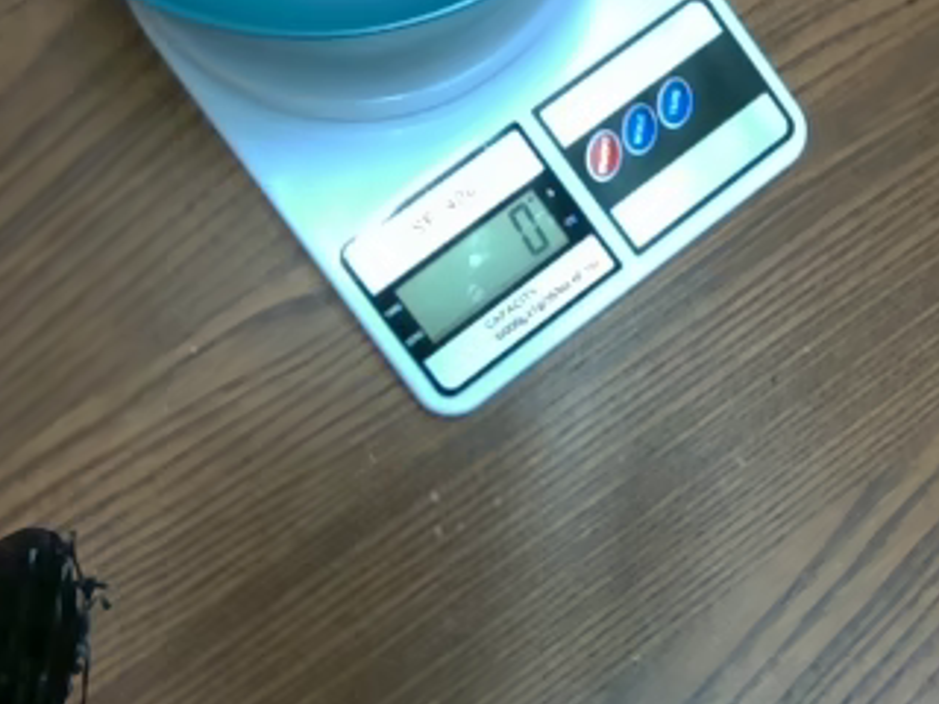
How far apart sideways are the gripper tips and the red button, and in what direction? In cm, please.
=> 2 cm right
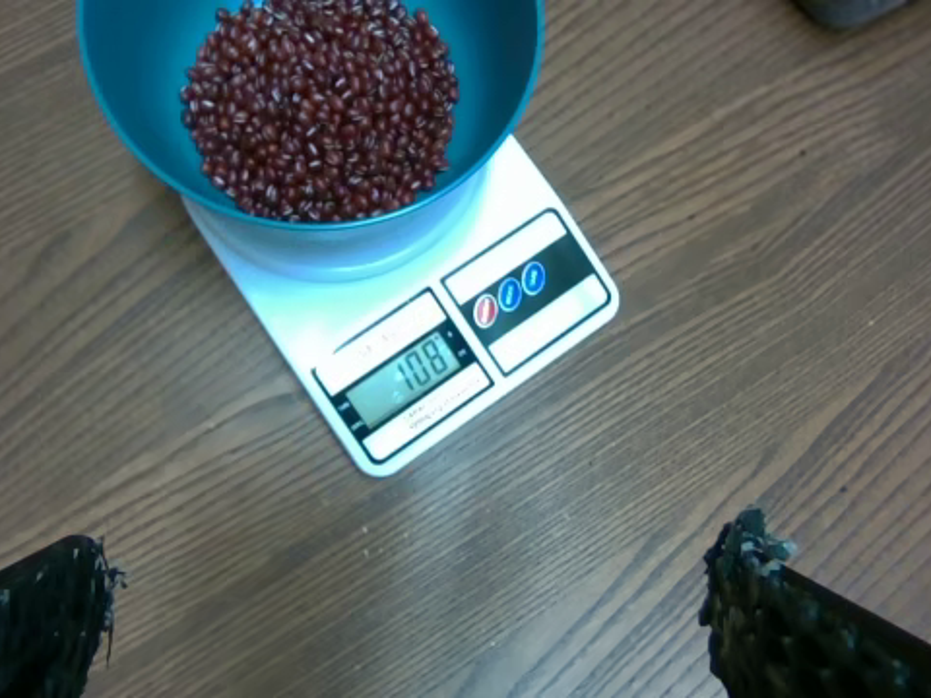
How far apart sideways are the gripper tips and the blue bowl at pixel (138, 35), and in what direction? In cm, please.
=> 11 cm left
